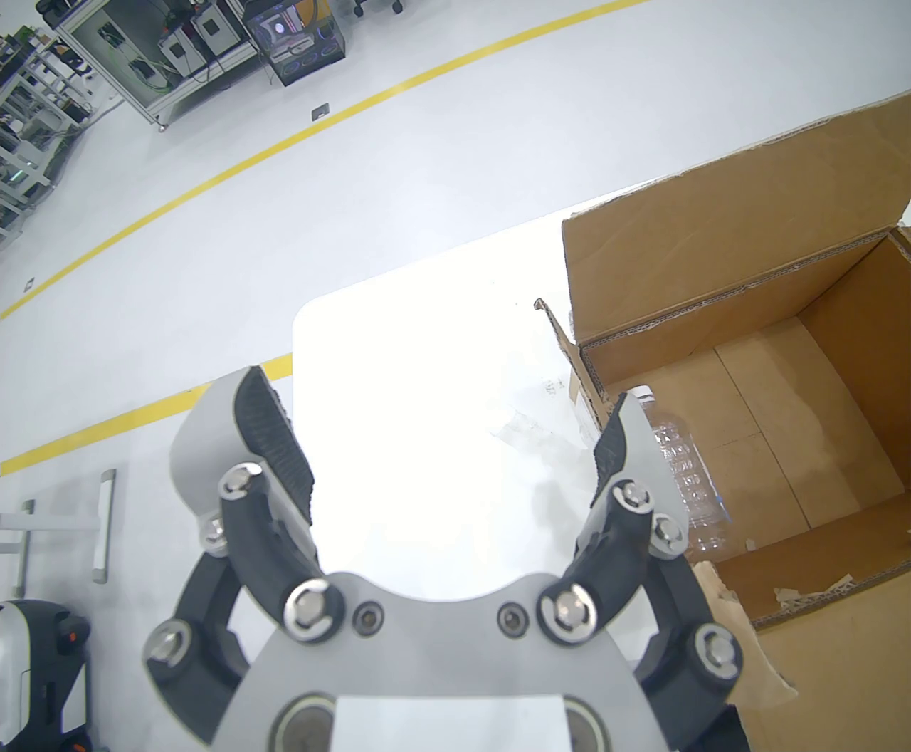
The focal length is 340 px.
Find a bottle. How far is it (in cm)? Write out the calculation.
Position in the image: (709, 520)
Edges: (663, 410), (716, 559)
Span in the image = √((716 - 663)² + (559 - 410)²) = 158 px
Real span ≈ 16.7 cm
Distance = focal length × real span / span in the image = 340 × 16.7 / 158 = 35.9 cm
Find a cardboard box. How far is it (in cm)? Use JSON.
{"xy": [748, 285], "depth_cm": 27.7}
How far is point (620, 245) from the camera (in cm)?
23.3
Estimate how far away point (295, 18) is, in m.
1.911
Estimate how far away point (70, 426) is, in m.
1.660
